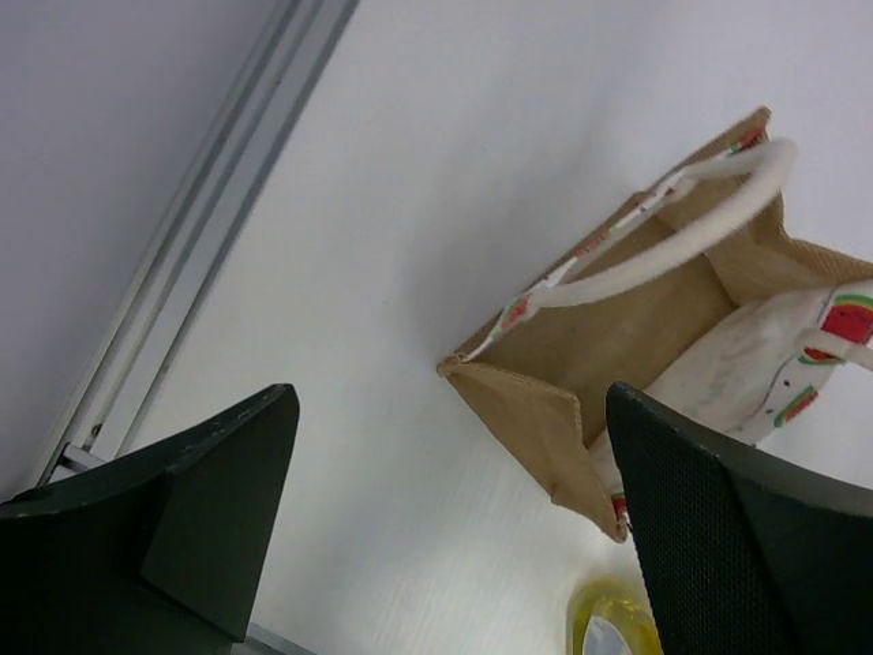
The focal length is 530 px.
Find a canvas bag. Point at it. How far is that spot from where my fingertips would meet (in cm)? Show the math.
Where the fingertips would meet: pixel (446, 397), depth ≈ 14.9 cm
Canvas bag: pixel (641, 348), depth ≈ 41.2 cm
Forward = object depth − fingertip depth = 41.2 − 14.9 = 26.3 cm
Right of the fingertips ≈ 15.3 cm
Down from the fingertips ≈ -0.3 cm
Total distance = √(forward² + right² + down²) = √(26.3² + 15.3² + (-0.3)²) = 30.4 cm
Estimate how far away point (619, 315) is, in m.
0.42
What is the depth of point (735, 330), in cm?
35.6
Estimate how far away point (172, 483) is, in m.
0.09
